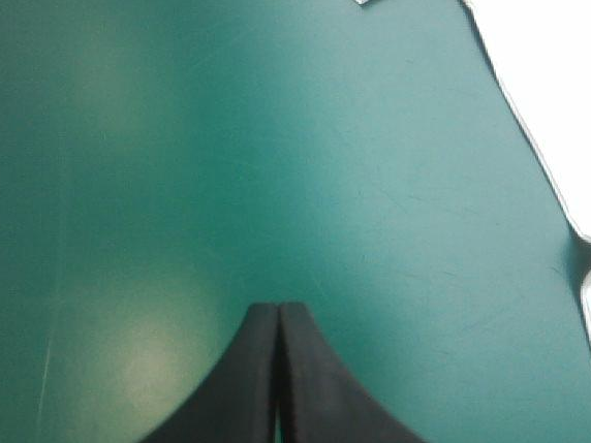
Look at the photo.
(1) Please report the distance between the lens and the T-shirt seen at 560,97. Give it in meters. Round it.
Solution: The camera is 0.33 m from the T-shirt seen at 560,97.
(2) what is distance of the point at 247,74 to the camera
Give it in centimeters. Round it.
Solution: Approximately 36 cm.
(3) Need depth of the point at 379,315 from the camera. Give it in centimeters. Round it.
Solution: Maybe 32 cm.
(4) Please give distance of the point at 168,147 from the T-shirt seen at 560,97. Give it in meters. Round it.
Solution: The distance is about 0.26 m.
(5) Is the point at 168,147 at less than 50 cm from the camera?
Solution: yep
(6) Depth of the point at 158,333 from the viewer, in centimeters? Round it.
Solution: About 34 cm.
